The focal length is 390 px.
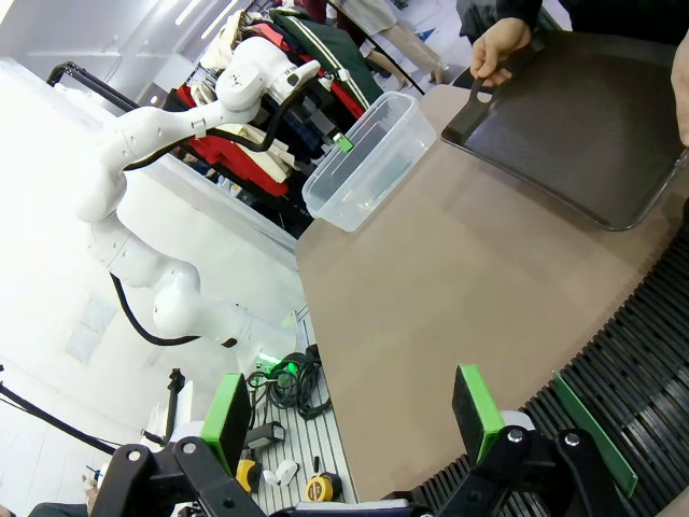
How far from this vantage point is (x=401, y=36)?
272.6 centimetres

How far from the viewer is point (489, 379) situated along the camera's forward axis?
41.3 cm

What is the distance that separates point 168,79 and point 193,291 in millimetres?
5500

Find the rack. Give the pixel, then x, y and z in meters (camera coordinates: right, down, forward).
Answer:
(646, 345), at (0.282, 0.074, 0.280)

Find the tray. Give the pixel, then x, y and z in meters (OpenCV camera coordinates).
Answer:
(581,120), at (0.327, -0.202, 0.441)

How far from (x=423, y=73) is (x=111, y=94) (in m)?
2.391

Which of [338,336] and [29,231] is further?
[29,231]

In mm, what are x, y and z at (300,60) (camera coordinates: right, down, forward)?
(-208, -968, 1654)

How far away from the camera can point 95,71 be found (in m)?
2.936

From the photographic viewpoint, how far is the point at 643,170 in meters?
0.338

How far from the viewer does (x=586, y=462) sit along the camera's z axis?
0.265ft

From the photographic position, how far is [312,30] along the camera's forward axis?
1574mm

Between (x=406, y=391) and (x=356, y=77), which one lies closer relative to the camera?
(x=406, y=391)

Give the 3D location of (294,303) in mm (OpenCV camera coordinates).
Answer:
(-299, 219, 2283)

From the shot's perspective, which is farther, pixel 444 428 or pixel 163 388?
pixel 163 388

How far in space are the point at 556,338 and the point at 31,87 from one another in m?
2.296

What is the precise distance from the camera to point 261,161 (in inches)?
78.58

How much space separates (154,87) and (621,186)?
590.2 centimetres

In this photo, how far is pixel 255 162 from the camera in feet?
6.672
